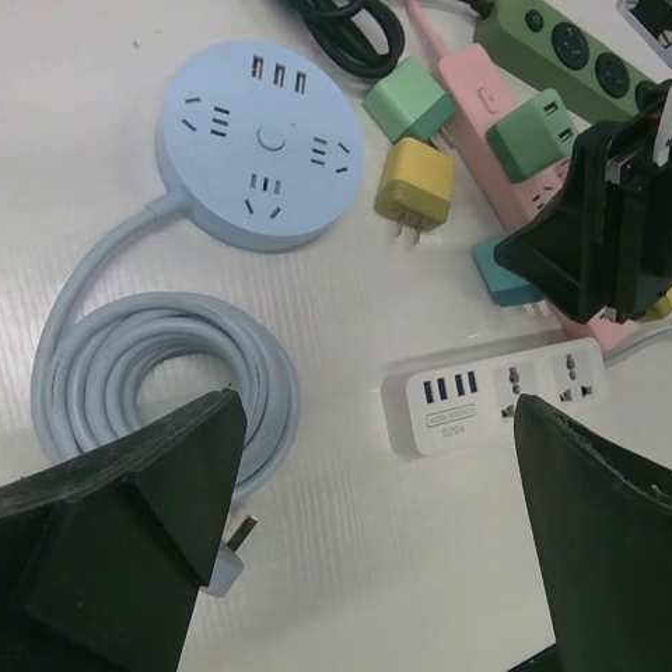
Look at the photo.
For someone standing opposite the camera and facing it, is the teal plug located at (408, 104) to their right or left of the round blue socket hub?
Answer:
left
If this picture were projected onto a screen, which side would the white power strip be on for the audience in front: right or left?
Answer:
right
Cropping slivers off the image's lower edge, which object is lost sooner, the white power strip or the yellow plug located at (413, 196)?
Answer:
the white power strip
Suppose the round blue socket hub and the yellow plug located at (413, 196) swapped spots. In the image, which side of the yellow plug located at (413, 196) would the round blue socket hub then be on: right or left?
Answer:
right
